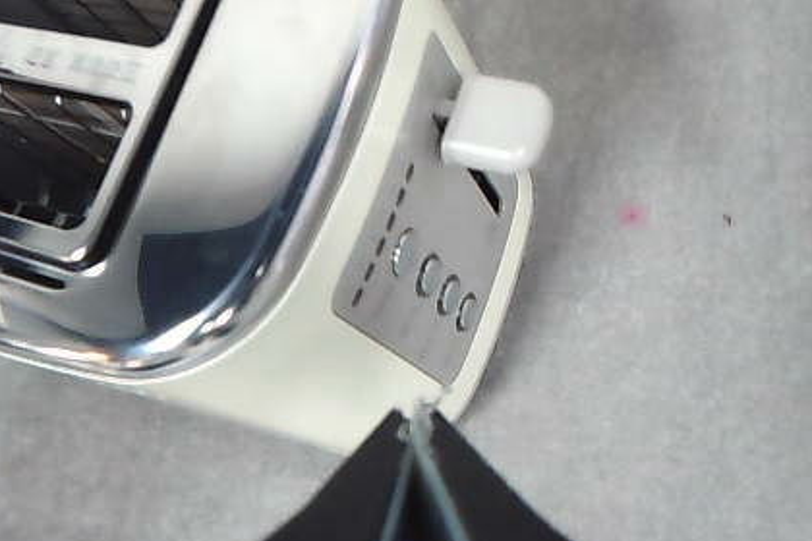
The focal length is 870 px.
What two moves in the plane normal to the approach direction would put the TCP in line with the toaster at <153, 126>, in cm? Answer in JSON. Count left and down as positive.
=> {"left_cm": 6.9, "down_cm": -2.4}
Would lining up on the grey button at <466, 310> mean heading right? Answer in JSON.
=> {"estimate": true}
Teleop check — nudging the hand 4 cm forward, would it still be short of the toaster at <153, 126>? Answer in JSON.
=> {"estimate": true}
How far in front of the end effector tip, along its axis, is the grey button at <466, 310>, in cm? Answer in JSON.
=> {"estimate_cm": 16.2}
